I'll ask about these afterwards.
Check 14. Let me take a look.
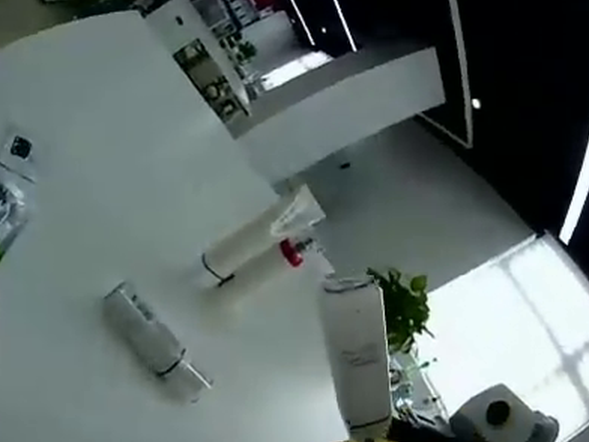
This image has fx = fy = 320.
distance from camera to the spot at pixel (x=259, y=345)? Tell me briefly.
Roughly 0.4 meters.
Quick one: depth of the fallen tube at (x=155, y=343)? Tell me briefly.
0.2 meters or so.
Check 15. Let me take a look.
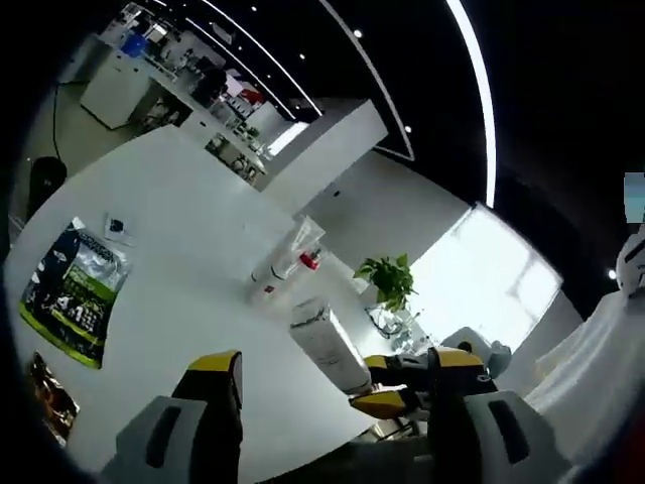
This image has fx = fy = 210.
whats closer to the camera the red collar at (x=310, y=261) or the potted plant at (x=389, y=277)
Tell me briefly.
The red collar.
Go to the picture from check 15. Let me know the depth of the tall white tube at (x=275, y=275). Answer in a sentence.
It's about 0.4 meters away.
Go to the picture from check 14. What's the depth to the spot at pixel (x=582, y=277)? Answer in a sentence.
That's 2.1 meters.
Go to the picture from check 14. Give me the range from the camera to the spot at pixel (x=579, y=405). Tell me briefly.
1.5 meters, roughly.
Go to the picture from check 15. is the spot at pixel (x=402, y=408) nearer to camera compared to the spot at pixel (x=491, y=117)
yes
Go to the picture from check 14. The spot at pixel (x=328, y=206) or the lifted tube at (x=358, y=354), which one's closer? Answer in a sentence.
The lifted tube at (x=358, y=354) is closest.
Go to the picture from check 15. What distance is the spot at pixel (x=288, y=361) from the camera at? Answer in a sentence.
I'd say 0.3 meters.
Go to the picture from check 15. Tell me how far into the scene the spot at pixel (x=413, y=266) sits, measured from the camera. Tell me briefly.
Approximately 2.7 meters.
